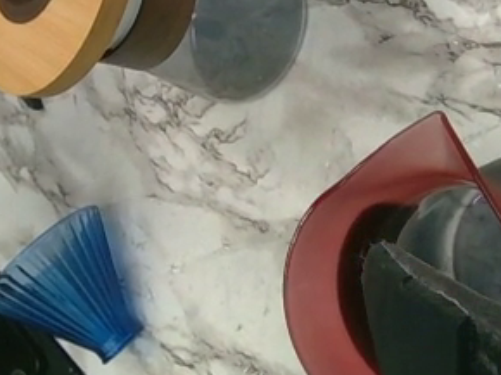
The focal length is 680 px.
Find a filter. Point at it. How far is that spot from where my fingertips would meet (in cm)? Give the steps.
Where the fingertips would meet: pixel (163, 259), depth ≈ 14.9 cm
Filter: pixel (59, 287), depth ≈ 41.5 cm
Ahead = object depth − fingertip depth = 41.5 − 14.9 = 26.6 cm
Right of the fingertips ≈ -7.4 cm
Down from the fingertips ≈ 5.2 cm
Straight-line distance = √(ahead² + right² + down²) = √(26.6² + (-7.4)² + 5.2²) = 28.1 cm
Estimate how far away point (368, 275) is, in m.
0.146
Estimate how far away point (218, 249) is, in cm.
39.3
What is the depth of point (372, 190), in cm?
18.8
